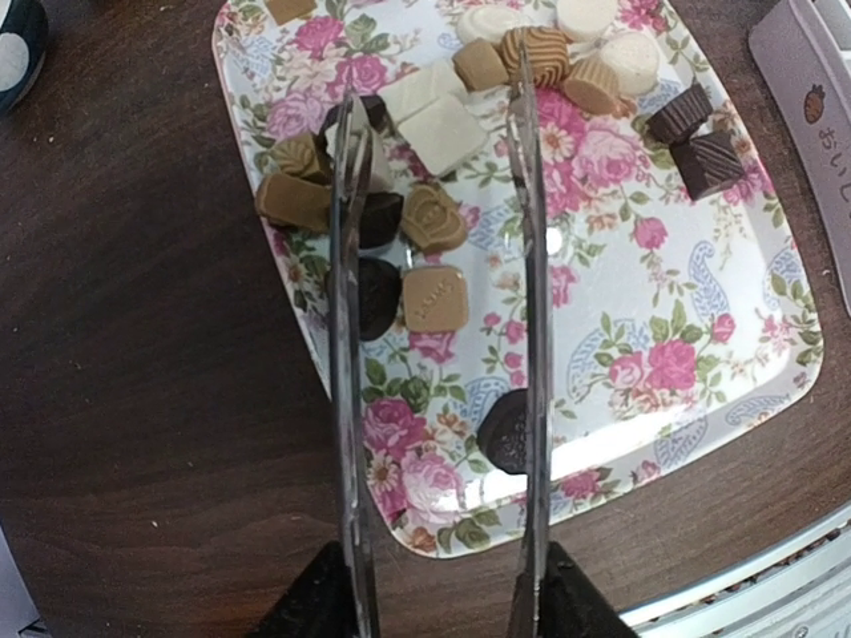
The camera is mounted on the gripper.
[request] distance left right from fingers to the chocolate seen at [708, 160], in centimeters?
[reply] 11.2 cm right
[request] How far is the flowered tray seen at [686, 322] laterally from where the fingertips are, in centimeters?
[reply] 10.6 cm right
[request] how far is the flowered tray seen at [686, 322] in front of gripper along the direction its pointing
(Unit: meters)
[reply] Approximately 0.097 m
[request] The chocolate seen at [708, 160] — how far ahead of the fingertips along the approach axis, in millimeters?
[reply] Approximately 110 mm
